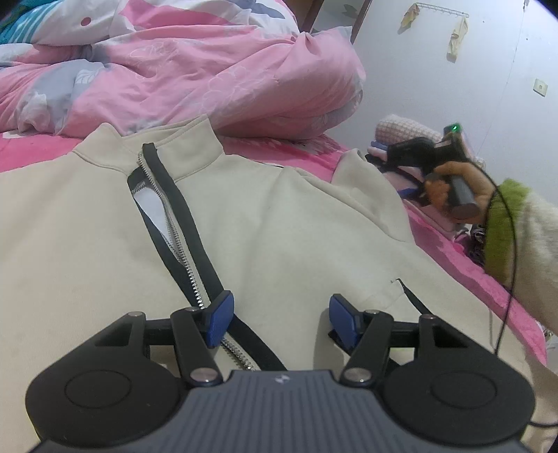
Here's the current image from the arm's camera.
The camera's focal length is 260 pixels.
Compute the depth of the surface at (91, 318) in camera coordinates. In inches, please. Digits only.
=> 4.0
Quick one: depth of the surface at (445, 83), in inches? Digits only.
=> 44.7
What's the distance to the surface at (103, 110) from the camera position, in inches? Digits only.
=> 10.1
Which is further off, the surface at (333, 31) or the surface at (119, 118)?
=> surface at (333, 31)
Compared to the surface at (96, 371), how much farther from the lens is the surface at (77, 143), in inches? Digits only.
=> 7.8
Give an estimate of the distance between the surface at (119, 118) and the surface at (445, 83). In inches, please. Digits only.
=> 66.4
